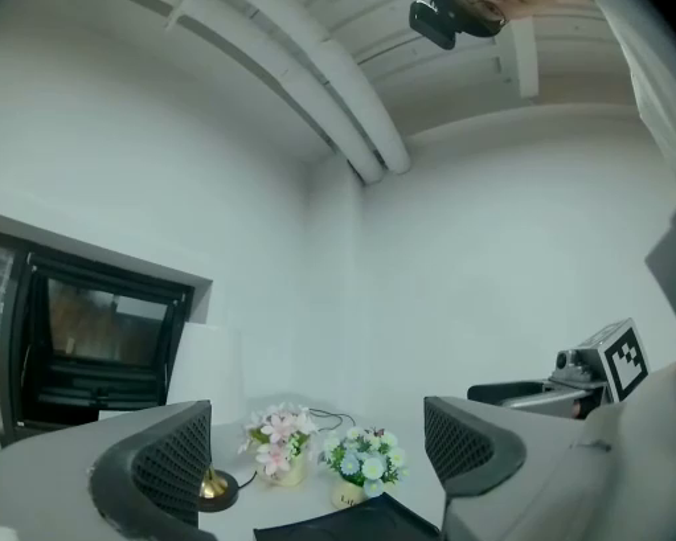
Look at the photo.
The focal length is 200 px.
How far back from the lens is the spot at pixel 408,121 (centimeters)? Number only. 135.0
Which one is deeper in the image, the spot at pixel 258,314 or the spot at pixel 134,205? spot at pixel 258,314
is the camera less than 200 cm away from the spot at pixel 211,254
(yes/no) Yes
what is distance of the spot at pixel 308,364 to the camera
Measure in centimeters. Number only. 108.6
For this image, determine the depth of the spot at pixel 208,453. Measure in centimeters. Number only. 5.3
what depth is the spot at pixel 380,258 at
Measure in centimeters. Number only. 131.8
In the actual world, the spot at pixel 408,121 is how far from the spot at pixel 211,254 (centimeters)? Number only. 164.2
